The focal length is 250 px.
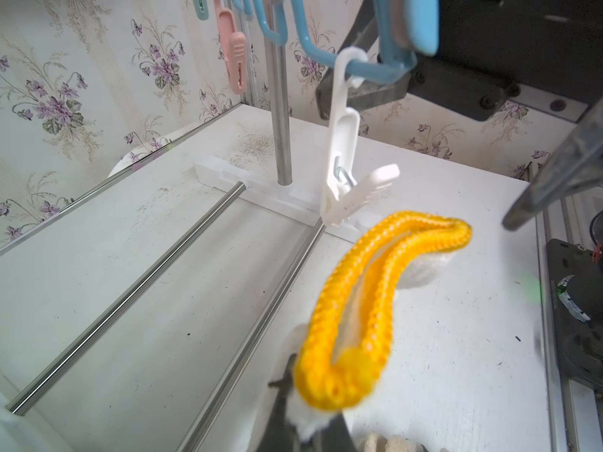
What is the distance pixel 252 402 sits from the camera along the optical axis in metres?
0.261

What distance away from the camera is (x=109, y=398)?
10.54 inches

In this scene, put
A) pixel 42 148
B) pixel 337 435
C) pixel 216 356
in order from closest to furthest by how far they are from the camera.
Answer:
pixel 337 435, pixel 216 356, pixel 42 148

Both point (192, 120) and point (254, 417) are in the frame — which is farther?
point (192, 120)

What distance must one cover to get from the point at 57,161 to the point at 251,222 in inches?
14.39

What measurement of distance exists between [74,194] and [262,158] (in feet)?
1.181

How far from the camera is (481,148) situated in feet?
1.812

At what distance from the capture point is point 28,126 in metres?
0.416

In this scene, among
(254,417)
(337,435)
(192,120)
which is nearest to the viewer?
(337,435)

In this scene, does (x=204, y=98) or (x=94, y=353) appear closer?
(x=94, y=353)

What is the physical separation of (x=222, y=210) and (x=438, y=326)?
1.140ft

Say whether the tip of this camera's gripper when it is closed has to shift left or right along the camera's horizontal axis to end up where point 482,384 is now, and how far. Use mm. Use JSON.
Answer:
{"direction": "right", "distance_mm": 190}

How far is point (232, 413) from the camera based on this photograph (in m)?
0.256

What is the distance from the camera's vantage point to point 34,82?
0.406m

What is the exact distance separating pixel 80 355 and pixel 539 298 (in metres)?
0.565

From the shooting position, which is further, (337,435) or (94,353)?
(94,353)

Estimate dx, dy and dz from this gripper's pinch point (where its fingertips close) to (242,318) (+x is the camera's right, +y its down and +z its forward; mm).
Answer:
(-76, 58, 223)

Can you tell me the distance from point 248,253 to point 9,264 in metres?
0.348

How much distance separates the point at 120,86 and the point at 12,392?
0.483m

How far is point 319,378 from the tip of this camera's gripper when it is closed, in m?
0.040

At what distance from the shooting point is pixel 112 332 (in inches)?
12.28

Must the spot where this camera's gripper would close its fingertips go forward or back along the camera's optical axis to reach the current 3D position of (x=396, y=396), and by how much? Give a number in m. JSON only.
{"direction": "forward", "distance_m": 0.165}

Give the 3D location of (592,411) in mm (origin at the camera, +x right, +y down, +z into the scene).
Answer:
(292, 174, 248)

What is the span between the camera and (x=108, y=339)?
1.006 feet

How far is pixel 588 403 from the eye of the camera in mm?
253

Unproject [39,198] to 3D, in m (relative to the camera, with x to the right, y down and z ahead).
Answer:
(-0.454, -0.045, 0.450)

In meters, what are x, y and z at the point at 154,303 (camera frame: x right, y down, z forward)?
(-0.190, 0.093, 0.335)
